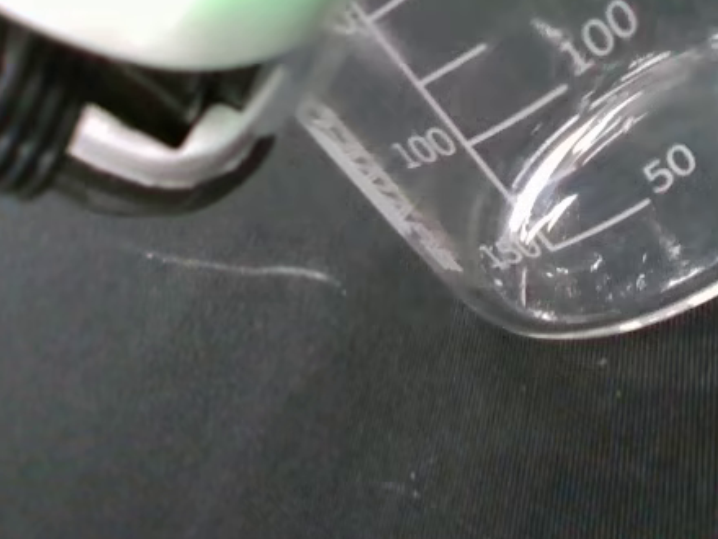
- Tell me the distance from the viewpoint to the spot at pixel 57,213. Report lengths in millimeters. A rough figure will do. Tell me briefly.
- 258mm.
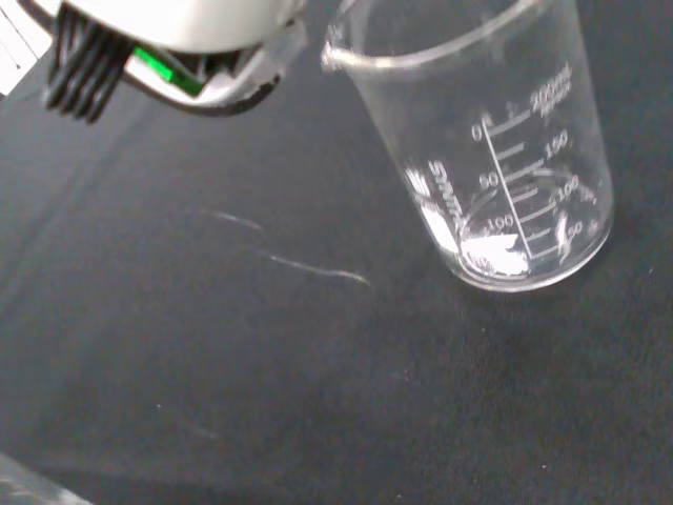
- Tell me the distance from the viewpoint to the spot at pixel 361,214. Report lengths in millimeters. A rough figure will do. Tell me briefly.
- 293mm.
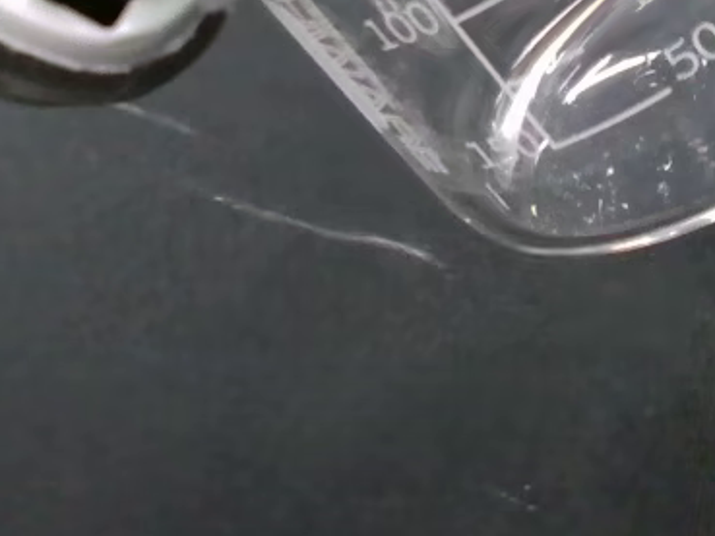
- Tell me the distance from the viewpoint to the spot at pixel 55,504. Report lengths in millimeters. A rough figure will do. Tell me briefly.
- 203mm.
